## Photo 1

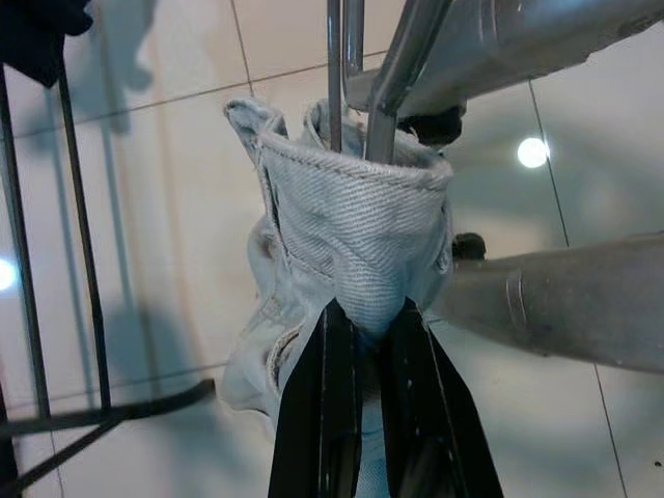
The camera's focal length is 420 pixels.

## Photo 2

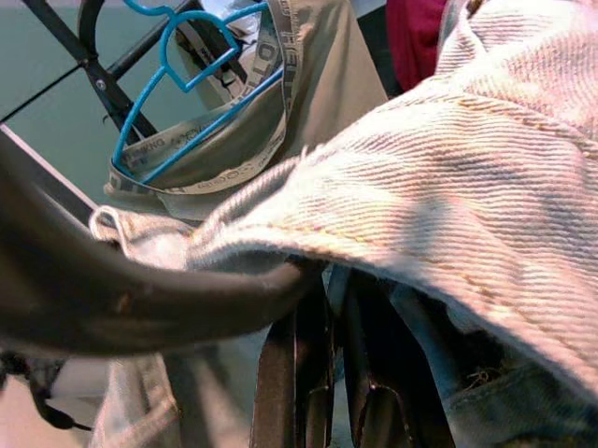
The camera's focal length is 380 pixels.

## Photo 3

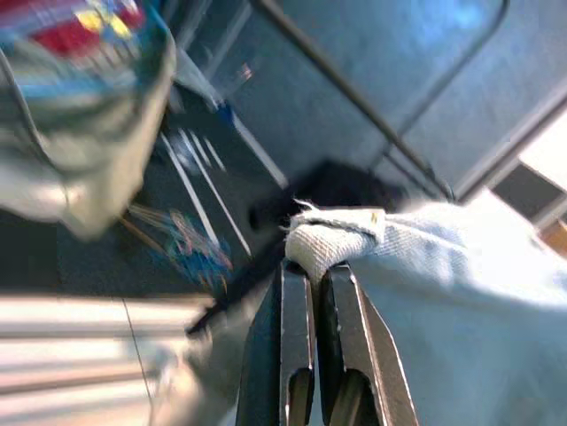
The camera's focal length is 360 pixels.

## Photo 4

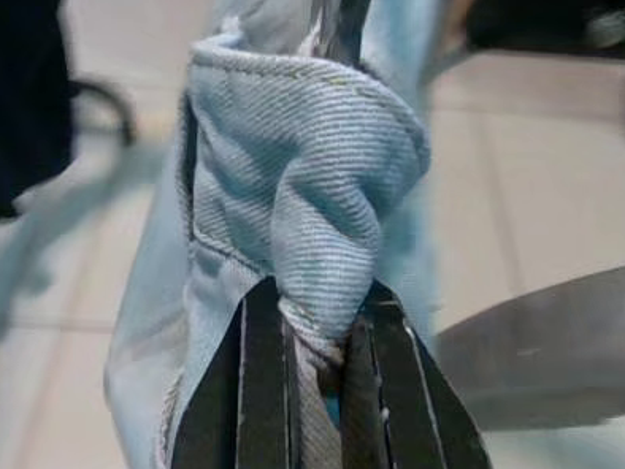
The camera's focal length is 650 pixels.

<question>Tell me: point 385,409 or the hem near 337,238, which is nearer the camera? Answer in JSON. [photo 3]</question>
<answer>{"answer": "point 385,409"}</answer>
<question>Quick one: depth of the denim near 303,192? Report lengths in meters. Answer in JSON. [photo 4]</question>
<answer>{"answer_m": 0.09}</answer>
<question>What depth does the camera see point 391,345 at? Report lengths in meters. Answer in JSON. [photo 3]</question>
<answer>{"answer_m": 0.07}</answer>
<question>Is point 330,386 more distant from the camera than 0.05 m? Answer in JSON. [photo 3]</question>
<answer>{"answer": true}</answer>
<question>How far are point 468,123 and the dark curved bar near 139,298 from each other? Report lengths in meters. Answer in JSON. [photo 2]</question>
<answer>{"answer_m": 0.07}</answer>
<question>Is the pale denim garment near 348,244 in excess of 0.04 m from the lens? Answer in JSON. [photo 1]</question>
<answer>{"answer": true}</answer>
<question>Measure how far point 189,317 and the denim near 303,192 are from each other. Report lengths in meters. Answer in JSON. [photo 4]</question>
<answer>{"answer_m": 0.06}</answer>
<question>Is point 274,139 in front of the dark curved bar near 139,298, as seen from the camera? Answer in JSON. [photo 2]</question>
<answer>{"answer": false}</answer>
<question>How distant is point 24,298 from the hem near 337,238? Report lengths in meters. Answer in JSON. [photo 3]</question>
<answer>{"answer_m": 1.04}</answer>
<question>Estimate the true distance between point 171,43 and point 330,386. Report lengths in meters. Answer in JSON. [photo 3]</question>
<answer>{"answer_m": 0.44}</answer>
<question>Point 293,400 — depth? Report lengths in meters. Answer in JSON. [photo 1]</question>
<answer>{"answer_m": 0.07}</answer>
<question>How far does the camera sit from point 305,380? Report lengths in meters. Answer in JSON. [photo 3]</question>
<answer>{"answer_m": 0.07}</answer>
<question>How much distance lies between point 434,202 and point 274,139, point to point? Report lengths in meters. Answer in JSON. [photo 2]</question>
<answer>{"answer_m": 0.39}</answer>
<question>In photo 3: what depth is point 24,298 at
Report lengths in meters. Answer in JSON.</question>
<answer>{"answer_m": 0.87}</answer>
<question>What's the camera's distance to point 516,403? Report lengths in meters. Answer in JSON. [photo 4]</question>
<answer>{"answer_m": 0.45}</answer>
